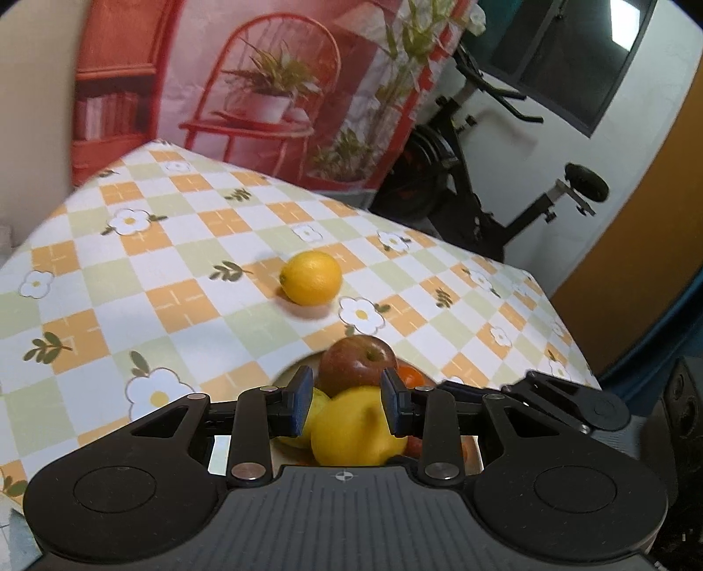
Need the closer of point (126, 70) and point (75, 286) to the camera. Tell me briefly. Closer: point (75, 286)
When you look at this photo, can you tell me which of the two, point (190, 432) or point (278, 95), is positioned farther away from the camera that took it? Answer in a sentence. I think point (278, 95).
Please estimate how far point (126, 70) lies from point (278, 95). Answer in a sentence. That's roughly 17 inches.
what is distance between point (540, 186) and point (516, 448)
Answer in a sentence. It comes to 62 inches.
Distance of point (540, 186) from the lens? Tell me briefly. 50 inches or so.
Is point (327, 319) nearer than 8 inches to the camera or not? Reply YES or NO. NO.
